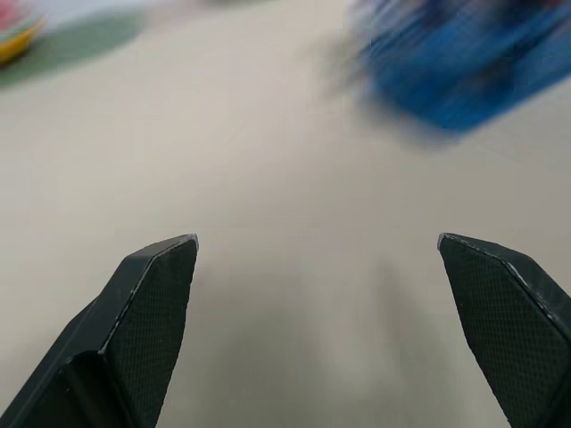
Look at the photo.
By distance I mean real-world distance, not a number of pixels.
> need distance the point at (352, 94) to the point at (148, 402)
I'd say 22.0 centimeters.
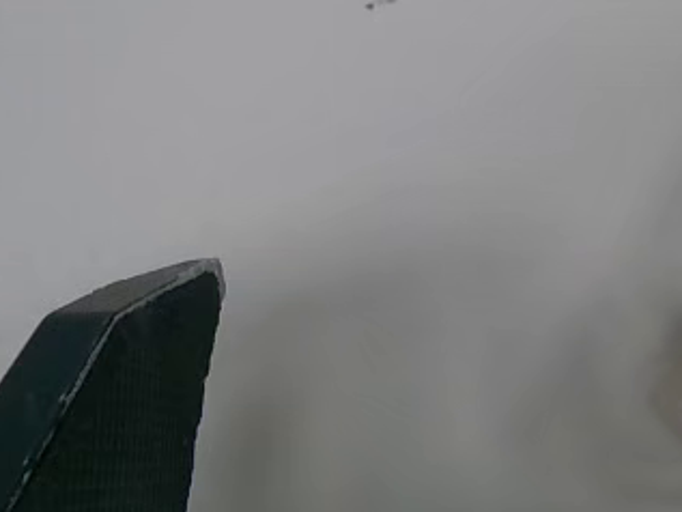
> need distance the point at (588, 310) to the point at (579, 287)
I'd say 0.6 centimeters.
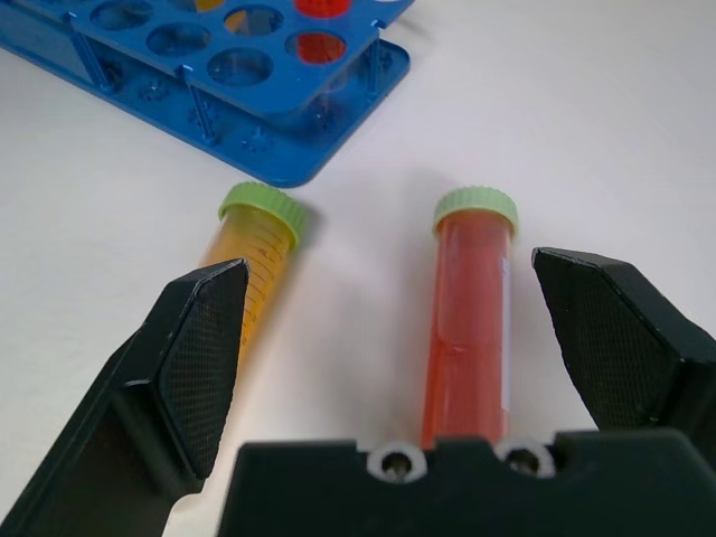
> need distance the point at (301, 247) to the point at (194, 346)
I'd say 12.6 centimeters.
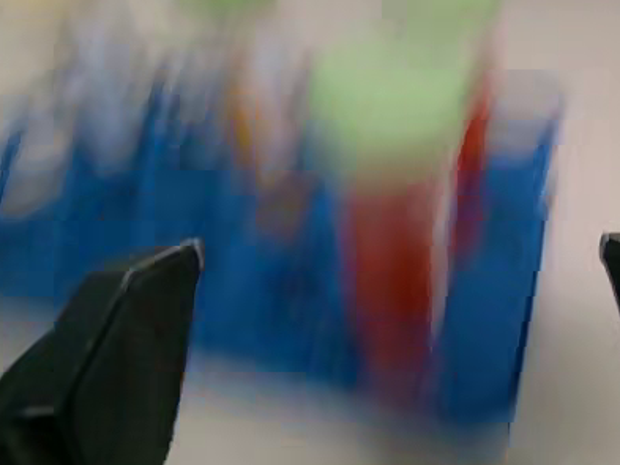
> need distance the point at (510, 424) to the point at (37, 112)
I'd say 23.6 centimeters.
